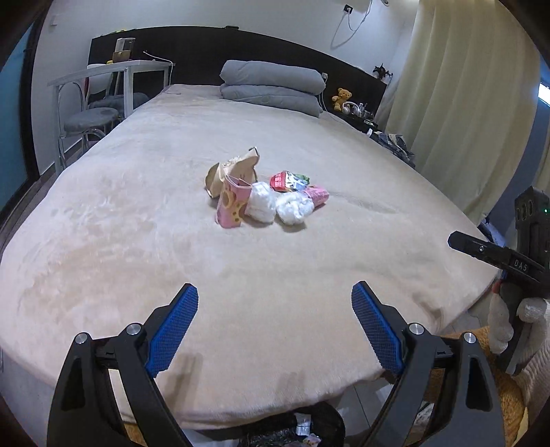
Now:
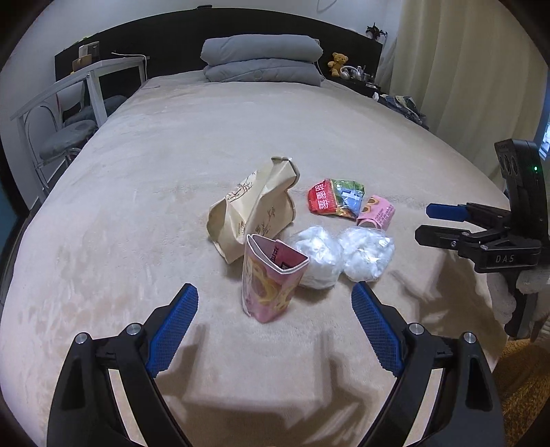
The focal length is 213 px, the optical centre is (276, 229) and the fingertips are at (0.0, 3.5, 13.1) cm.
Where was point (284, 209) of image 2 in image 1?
[251, 178]
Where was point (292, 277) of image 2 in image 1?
[242, 193]
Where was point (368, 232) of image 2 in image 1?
[297, 193]
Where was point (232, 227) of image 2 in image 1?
[219, 175]
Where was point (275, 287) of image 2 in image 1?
[233, 197]
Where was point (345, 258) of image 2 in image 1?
[280, 205]
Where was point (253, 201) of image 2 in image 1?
[233, 167]
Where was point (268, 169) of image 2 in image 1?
[244, 153]
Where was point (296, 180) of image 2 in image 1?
[258, 160]
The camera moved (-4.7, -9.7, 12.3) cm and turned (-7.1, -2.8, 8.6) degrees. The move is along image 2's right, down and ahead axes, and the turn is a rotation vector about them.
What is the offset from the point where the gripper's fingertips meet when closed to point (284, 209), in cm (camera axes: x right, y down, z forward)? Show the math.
Match in image 1: (251, 178)
Lens distortion: small
Corrected for the turn = (251, 178) rotated by (7.1, 2.8, -8.6) degrees = (251, 153)
Shift in y = 153 - 209 = -56 px
Pixels from centre = 153 - 229 = -76 px
Depth = (focal length * move down - pixels from centre * move ahead) / shift = (213 * (-9.7) - (-76) * 12.3) / (-56) = (-2066.1 - (-934.8)) / (-56) = -1131.3 / (-56) = 20.2 cm
Right of the camera = (x - centre x) * depth / focal length = (284 - 276) * 20.2 / 213 = 0.8 cm
Down from the camera = (y - centre y) * depth / focal length = (209 - 229) * 20.2 / 213 = -1.9 cm
Offset = (right, down, depth) - fingertips = (0.8, -1.9, 20.2) - (0.0, 3.5, 13.1) = (0.8, -5.4, 7.1) cm
Would the fingertips close on that exact spot? no
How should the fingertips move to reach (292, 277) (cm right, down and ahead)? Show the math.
Match in image 1: (242, 193)
Lens distortion: small
Corrected for the turn = (242, 193) rotated by (7.1, 2.8, -8.6) degrees = (245, 170)
Shift in y = 170 - 277 = -107 px
Pixels from centre = 170 - 229 = -59 px
Depth = (focal length * move down - pixels from centre * move ahead) / shift = (213 * (-9.7) - (-59) * 12.3) / (-107) = (-2066.1 - (-725.7)) / (-107) = -1340.4 / (-107) = 12.5 cm
Right of the camera = (x - centre x) * depth / focal length = (292 - 276) * 12.5 / 213 = 0.9 cm
Down from the camera = (y - centre y) * depth / focal length = (277 - 229) * 12.5 / 213 = 2.8 cm
Offset = (right, down, depth) - fingertips = (0.9, 2.8, 12.5) - (0.0, 3.5, 13.1) = (0.9, -0.7, -0.6) cm
Would the fingertips close on that exact spot? yes
